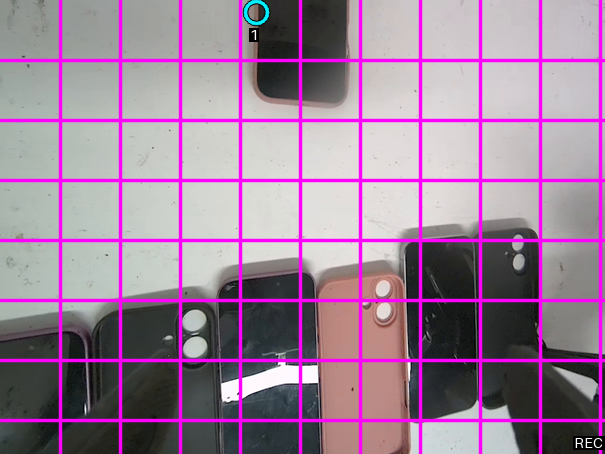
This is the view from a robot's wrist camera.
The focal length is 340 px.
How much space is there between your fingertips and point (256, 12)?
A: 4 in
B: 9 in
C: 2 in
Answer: B
